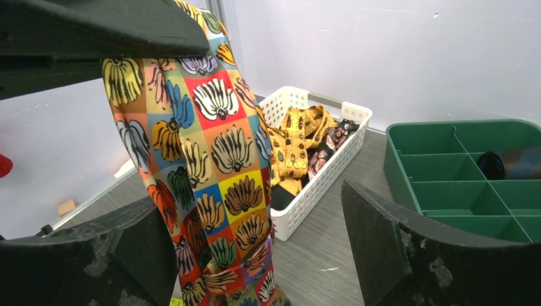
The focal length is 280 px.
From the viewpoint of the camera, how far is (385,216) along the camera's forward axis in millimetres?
93

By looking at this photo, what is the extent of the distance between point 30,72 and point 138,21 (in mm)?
36

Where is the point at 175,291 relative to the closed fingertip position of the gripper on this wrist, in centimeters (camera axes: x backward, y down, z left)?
(-22.4, 17.2, 12.9)

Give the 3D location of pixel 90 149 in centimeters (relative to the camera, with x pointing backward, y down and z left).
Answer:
(-55.6, -0.9, 36.8)

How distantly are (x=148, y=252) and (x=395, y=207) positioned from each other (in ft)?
0.294

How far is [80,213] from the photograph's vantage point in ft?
1.636

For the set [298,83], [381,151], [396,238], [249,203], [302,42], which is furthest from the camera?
[298,83]

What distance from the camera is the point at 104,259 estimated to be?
0.070 meters

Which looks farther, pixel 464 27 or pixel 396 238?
pixel 464 27

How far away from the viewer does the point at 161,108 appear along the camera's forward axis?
0.097m

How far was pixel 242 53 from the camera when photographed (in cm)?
73.4

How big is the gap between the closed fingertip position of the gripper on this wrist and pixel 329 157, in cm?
29.2

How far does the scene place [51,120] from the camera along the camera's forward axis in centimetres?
48.0

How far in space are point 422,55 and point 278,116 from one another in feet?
0.994

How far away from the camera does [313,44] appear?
1.959 ft

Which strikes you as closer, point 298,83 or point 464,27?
point 464,27

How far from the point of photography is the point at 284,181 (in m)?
0.440

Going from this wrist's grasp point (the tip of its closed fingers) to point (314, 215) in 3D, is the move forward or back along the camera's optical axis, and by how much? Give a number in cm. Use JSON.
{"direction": "forward", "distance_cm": 29.9}

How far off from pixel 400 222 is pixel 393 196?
40.7 cm

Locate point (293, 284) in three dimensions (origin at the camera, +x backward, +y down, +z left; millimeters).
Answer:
(-369, 175, -28)

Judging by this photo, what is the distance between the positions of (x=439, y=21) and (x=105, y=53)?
0.513 metres

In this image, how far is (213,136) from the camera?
10.2 centimetres

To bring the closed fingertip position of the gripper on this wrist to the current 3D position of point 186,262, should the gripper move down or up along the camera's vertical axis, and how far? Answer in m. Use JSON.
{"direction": "down", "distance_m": 0.026}

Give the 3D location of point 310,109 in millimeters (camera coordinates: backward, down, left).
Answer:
(-551, -89, -76)

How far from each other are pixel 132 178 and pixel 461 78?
2.099ft

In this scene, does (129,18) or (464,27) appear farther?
(464,27)

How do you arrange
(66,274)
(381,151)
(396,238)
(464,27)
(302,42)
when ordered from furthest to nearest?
(302,42) → (381,151) → (464,27) → (396,238) → (66,274)
